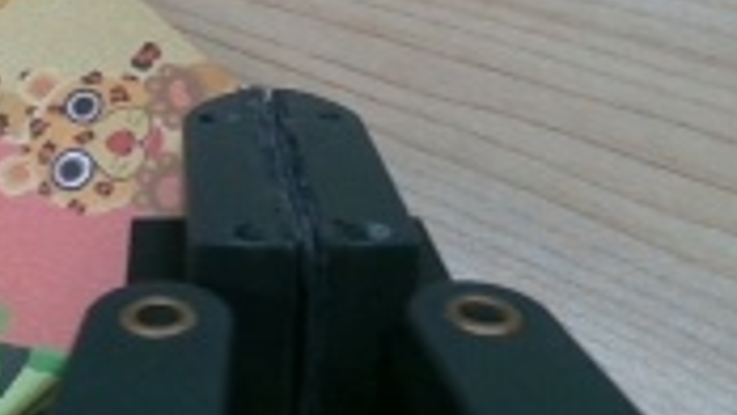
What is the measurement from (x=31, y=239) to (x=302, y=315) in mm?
33

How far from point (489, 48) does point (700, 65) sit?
3.0 cm

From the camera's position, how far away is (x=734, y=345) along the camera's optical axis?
12.9 cm

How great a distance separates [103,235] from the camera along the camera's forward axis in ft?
0.300

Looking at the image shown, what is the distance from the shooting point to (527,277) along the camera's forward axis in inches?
5.14

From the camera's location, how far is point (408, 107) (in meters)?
0.139

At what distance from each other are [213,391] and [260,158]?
0.030 metres

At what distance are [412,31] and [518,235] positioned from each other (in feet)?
0.117

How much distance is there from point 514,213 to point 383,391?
0.062 metres

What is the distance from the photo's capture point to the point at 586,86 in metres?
0.143

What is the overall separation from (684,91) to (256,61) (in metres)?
0.062

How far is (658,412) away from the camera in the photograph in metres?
0.125

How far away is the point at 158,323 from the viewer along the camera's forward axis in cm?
6.9

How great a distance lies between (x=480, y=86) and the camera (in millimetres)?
142

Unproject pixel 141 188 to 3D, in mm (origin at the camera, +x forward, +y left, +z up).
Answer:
(94, 23, 2)

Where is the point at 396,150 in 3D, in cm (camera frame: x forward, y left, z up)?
(13.7, -0.3, 0.8)

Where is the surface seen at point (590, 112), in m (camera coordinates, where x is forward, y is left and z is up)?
(0.141, -0.031, 0.014)

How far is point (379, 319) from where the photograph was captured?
0.075 meters

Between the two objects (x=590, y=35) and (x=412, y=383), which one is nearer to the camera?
(x=412, y=383)
